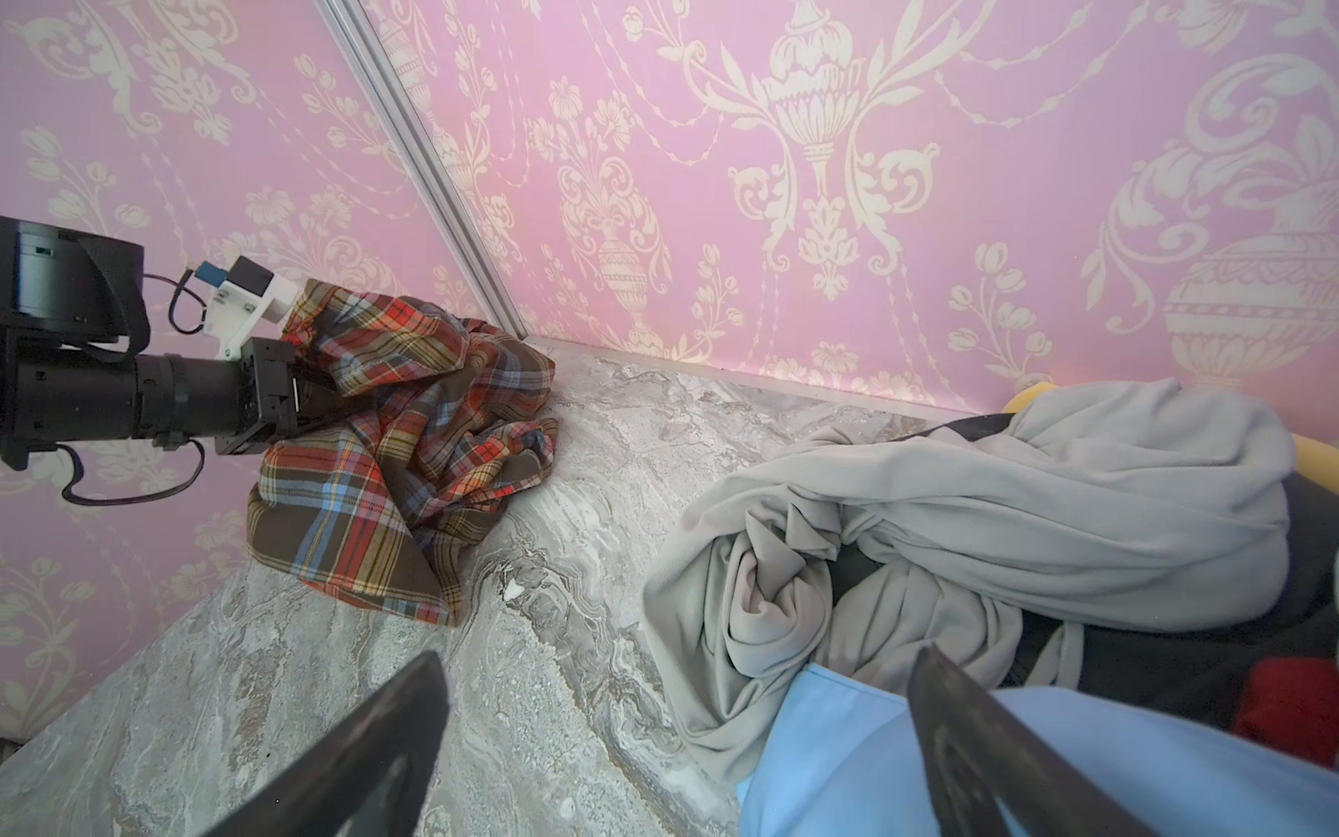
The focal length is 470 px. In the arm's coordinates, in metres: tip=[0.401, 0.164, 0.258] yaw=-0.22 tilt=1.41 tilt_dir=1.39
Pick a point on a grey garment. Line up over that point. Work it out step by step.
Grey garment: pixel (1015, 522)
Where the gripper would land: below the image
Offset right in the image ~ 0.152 m
Offset up in the image ~ 0.116 m
Image right, in the arm's axes = (cos(yaw), sin(yaw)) = (cos(-0.22), sin(-0.22)) = (0.976, -0.218)
Image up, in the arm's axes = (-sin(yaw), cos(yaw)) = (0.218, 0.976)
Move = offset right * image right + offset up * image up = 0.152 * (0.976, -0.218) + 0.116 * (0.218, 0.976) = (0.174, 0.080) m
New position = tip + move = (0.401, 0.164) + (0.174, 0.080) = (0.575, 0.244) m
Length of the move = sqrt(0.174**2 + 0.080**2) = 0.192 m
Already lined up (within 0.02 m)? 0.192 >= 0.02, so no
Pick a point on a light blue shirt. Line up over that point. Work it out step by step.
Light blue shirt: pixel (870, 761)
Where the gripper would land: below the image
Offset right in the image ~ 0.046 m
Offset up in the image ~ 0.022 m
Image right, in the arm's axes = (cos(yaw), sin(yaw)) = (cos(-0.22), sin(-0.22)) = (0.976, -0.218)
Image up, in the arm's axes = (-sin(yaw), cos(yaw)) = (0.218, 0.976)
Move = offset right * image right + offset up * image up = 0.046 * (0.976, -0.218) + 0.022 * (0.218, 0.976) = (0.050, 0.011) m
New position = tip + move = (0.401, 0.164) + (0.050, 0.011) = (0.451, 0.175) m
Length of the move = sqrt(0.050**2 + 0.011**2) = 0.051 m
Already lined up (within 0.02 m)? 0.051 >= 0.02, so no
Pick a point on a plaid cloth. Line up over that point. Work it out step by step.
Plaid cloth: pixel (406, 448)
Where the gripper would land: below the image
Offset right in the image ~ -0.282 m
Offset up in the image ~ 0.287 m
Image right, in the arm's axes = (cos(yaw), sin(yaw)) = (cos(-0.22), sin(-0.22)) = (0.976, -0.218)
Image up, in the arm's axes = (-sin(yaw), cos(yaw)) = (0.218, 0.976)
Move = offset right * image right + offset up * image up = -0.282 * (0.976, -0.218) + 0.287 * (0.218, 0.976) = (-0.213, 0.342) m
New position = tip + move = (0.401, 0.164) + (-0.213, 0.342) = (0.188, 0.506) m
Length of the move = sqrt((-0.213)**2 + 0.342**2) = 0.403 m
Already lined up (within 0.02 m)? 0.403 >= 0.02, so no
